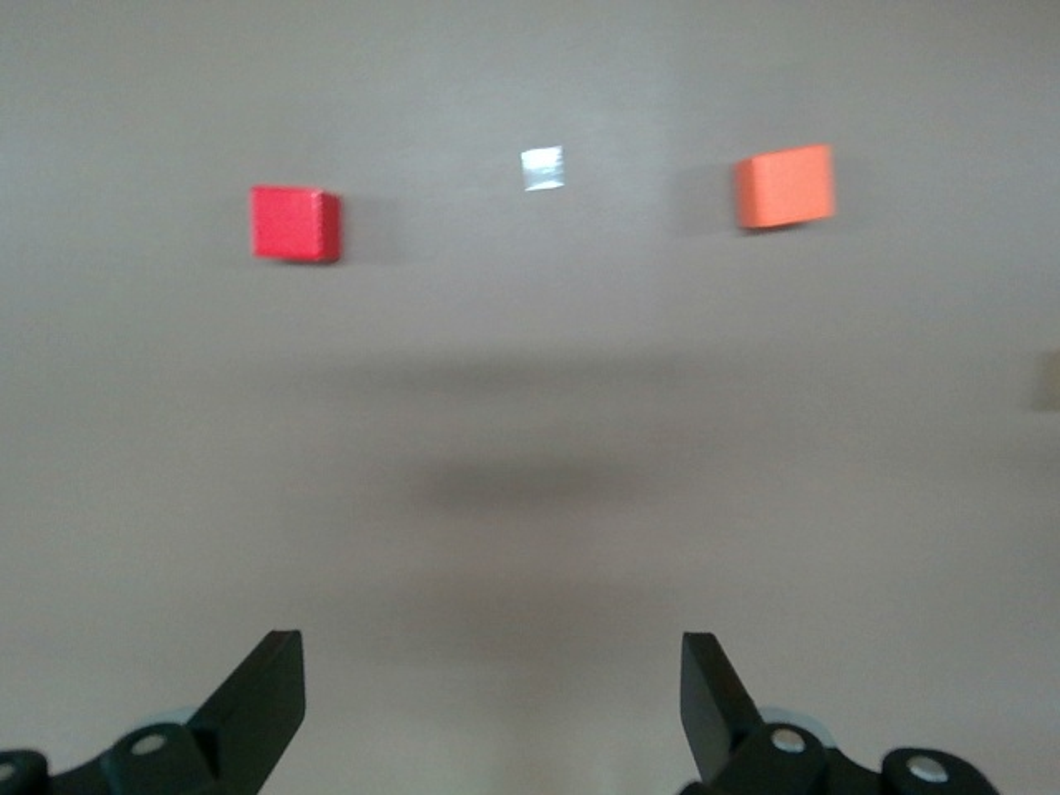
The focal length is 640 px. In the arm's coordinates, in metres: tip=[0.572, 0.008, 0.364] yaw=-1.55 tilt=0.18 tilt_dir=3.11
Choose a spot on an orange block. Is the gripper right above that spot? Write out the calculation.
Orange block: at (785, 186)
Spot straight below the gripper: (525, 358)
Gap right in the picture ≈ 0.186 m
Gap up in the picture ≈ 0.126 m
Picture right, in the arm's axes = (cos(yaw), sin(yaw)) = (cos(-1.55), sin(-1.55)) = (0.021, -1.000)
Picture up, in the arm's axes = (-sin(yaw), cos(yaw)) = (1.000, 0.021)
Move = gap right × picture right + gap up × picture up = 0.186 × (0.021, -1.000) + 0.126 × (1.000, 0.021) = (0.130, -0.183) m
Target = tip + move = (0.572, 0.008) + (0.130, -0.183) = (0.702, -0.175) m
Length of the move = √(0.130² + (-0.183)²) = 0.224 m
Lined up (within 0.02 m)? 0.224 ≥ 0.02, so no
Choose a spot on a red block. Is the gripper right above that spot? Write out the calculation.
Red block: at (295, 222)
Spot straight below the gripper: (525, 358)
Gap right in the picture ≈ -0.159 m
Gap up in the picture ≈ 0.110 m
Picture right, in the arm's axes = (cos(yaw), sin(yaw)) = (cos(-1.55), sin(-1.55)) = (0.021, -1.000)
Picture up, in the arm's axes = (-sin(yaw), cos(yaw)) = (1.000, 0.021)
Move = gap right × picture right + gap up × picture up = -0.159 × (0.021, -1.000) + 0.110 × (1.000, 0.021) = (0.107, 0.161) m
Target = tip + move = (0.572, 0.008) + (0.107, 0.161) = (0.679, 0.169) m
Length of the move = √(0.107² + 0.161²) = 0.193 m
Lined up (within 0.02 m)? 0.193 ≥ 0.02, so no
